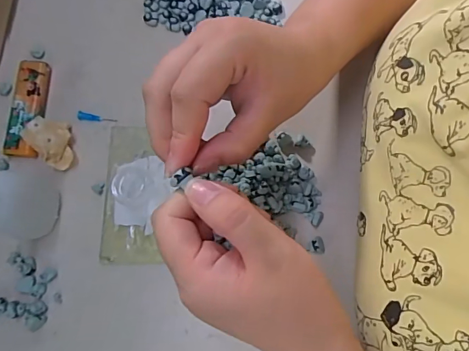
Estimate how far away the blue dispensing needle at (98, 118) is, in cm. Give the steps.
Edge pixels: (77, 113), (116, 122)
Physical size ~ 3.2 cm
Size in the image = sqrt((116 - 77)**2 + (122 - 113)**2) = 40 px
Focal length ~ 410 px
Distance from the camera = focal length * physical size / size in the image = 410 * 3.2 / 40 = 32.8 cm
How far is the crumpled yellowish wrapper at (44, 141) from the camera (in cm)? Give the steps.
Edge pixels: (56, 121), (56, 170)
Physical size ~ 3.8 cm
Size in the image = 170 - 121 = 49 px
Distance from the camera = focal length * physical size / size in the image = 410 * 3.8 / 49 = 31.8 cm
